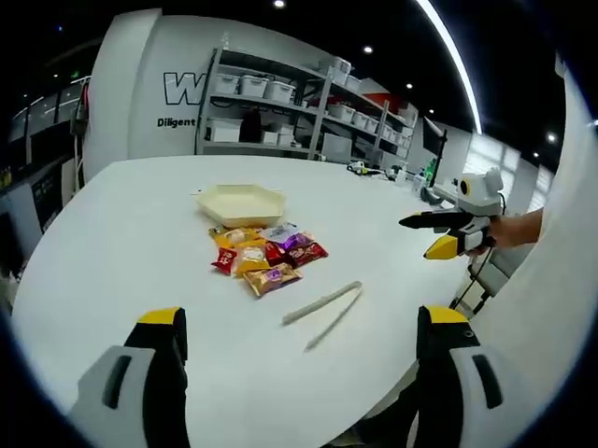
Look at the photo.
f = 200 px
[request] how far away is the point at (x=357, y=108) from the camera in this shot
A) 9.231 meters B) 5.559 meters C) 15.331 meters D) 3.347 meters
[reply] D
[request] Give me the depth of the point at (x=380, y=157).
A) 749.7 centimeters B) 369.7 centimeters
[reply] B
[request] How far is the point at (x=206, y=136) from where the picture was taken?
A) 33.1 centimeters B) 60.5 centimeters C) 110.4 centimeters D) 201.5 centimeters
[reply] D
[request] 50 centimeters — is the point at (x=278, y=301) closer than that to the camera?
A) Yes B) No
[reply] A
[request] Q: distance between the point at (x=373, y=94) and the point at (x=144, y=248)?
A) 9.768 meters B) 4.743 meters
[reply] B
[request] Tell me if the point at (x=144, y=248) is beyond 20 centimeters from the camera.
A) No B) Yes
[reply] B
